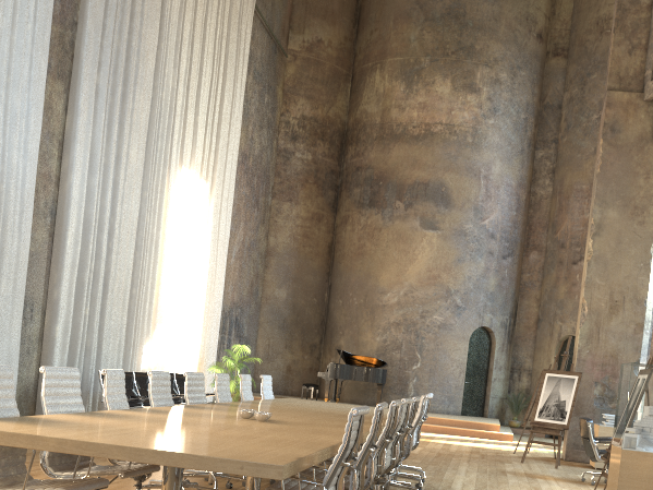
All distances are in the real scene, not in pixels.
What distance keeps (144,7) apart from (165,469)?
454 inches

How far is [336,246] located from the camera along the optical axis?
84.3 feet

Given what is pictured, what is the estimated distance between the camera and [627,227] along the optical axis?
54.8 feet

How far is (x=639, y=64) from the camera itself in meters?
17.2

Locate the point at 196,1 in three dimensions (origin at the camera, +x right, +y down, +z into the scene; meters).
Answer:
(-2.24, -4.16, 17.69)

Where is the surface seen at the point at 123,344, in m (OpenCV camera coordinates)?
(-3.23, 1.59, 15.35)

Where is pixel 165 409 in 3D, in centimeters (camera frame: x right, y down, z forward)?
(-117, 119, 688)

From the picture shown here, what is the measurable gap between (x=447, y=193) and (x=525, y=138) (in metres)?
2.80

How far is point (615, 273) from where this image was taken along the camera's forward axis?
16.6 meters

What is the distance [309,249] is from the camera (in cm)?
2523

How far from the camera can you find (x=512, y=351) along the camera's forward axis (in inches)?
982

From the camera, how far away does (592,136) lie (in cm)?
2414

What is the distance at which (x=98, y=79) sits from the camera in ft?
45.7

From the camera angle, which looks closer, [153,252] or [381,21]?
[153,252]

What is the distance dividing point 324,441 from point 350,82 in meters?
21.7

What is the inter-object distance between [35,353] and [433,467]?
548cm

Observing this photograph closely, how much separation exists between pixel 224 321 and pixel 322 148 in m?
6.36

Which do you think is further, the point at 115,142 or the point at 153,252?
the point at 153,252

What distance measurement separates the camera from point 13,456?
4.96 metres

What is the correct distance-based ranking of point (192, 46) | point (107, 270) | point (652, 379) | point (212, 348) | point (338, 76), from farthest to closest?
point (652, 379) > point (338, 76) > point (212, 348) > point (192, 46) > point (107, 270)

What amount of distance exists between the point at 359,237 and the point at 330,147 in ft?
8.85

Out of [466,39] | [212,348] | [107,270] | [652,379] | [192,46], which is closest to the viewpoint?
[107,270]

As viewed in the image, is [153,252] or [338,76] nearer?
[153,252]
